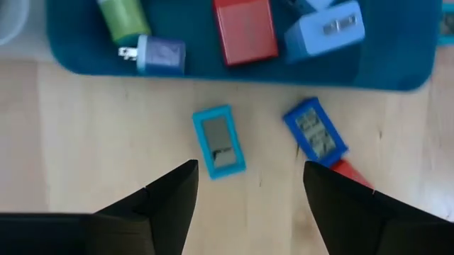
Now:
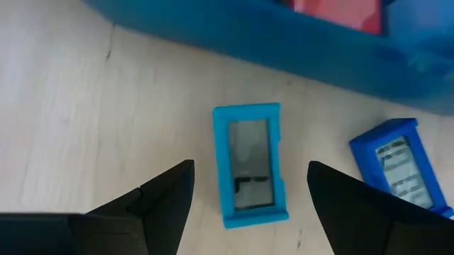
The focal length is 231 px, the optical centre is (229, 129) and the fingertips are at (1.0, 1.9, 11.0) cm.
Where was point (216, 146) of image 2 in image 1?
[197, 136]
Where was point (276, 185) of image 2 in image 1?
[236, 152]
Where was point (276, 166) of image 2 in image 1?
[234, 141]
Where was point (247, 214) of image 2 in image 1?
[222, 170]
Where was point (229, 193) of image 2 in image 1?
[210, 160]
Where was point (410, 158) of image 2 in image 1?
[318, 120]
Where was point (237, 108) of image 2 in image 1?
[205, 112]
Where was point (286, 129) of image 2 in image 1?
[239, 117]
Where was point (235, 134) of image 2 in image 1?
[207, 127]
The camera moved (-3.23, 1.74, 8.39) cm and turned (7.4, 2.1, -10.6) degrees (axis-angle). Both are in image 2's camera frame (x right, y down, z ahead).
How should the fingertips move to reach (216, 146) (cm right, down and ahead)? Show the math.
In image 1: (197, 136)
Lens distortion: small
With the camera's turn undone = (197, 136) rotated by (-7.4, -2.1, 10.6) degrees = (184, 159)
Shift in x = 184 - 216 = -32 px
Pixels from centre = 184 - 229 = -45 px
Depth = (focal length * move right - pixels from centre * move ahead) / shift = (231 * (-3.23) - (-45) * 8.39) / (-32) = (-746.13 - (-377.55)) / (-32) = -368.58 / (-32) = 11.5 cm
Right of the camera = (x - centre x) * depth / focal length = (216 - 229) * 11.5 / 231 = -0.6 cm
Down from the camera = (y - centre y) * depth / focal length = (146 - 129) * 11.5 / 231 = 0.8 cm
From the fingertips = (right, down, depth) - fingertips = (-0.6, 0.8, 11.5) - (1.0, 1.9, 11.0) = (-1.6, -1.1, 0.5) cm
Between the fingers? maybe
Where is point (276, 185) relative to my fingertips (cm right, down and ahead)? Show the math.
In image 1: (236, 152)
Lens distortion: small
With the camera's turn undone = (236, 152) rotated by (-7.4, -2.1, 10.6) degrees = (220, 183)
Shift in x = 220 - 276 = -56 px
Pixels from centre = 220 - 229 = -9 px
Depth = (focal length * move right - pixels from centre * move ahead) / shift = (231 * (-3.23) - (-9) * 8.39) / (-56) = (-746.13 - (-75.51)) / (-56) = -670.62 / (-56) = 12.0 cm
Right of the camera = (x - centre x) * depth / focal length = (276 - 229) * 12.0 / 231 = 2.4 cm
Down from the camera = (y - centre y) * depth / focal length = (185 - 129) * 12.0 / 231 = 2.9 cm
From the fingertips = (right, down, depth) - fingertips = (2.4, 2.9, 12.0) - (1.0, 1.9, 11.0) = (1.4, 1.0, 1.0) cm
Between the fingers? maybe
